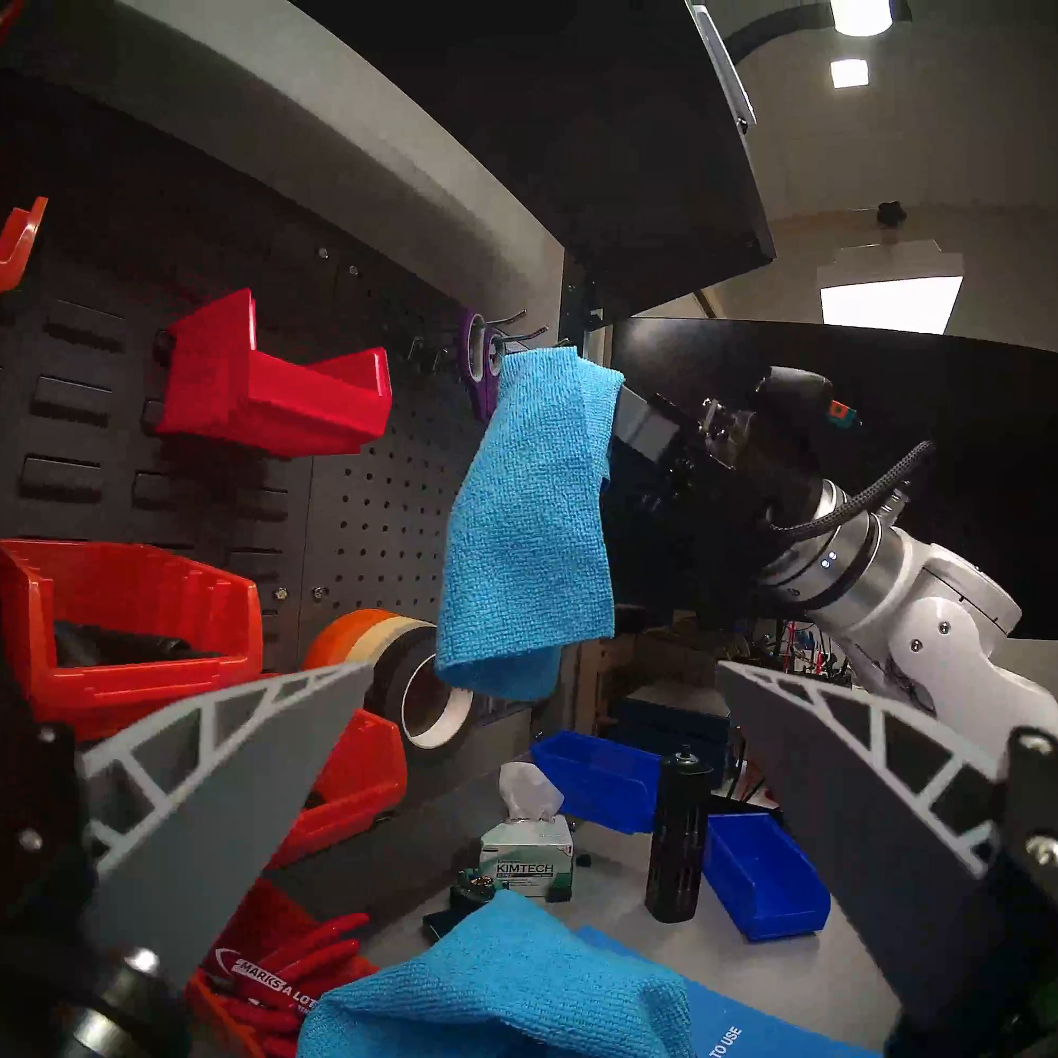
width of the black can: 6.4 cm
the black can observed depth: 58.8 cm
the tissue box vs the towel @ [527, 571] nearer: the towel
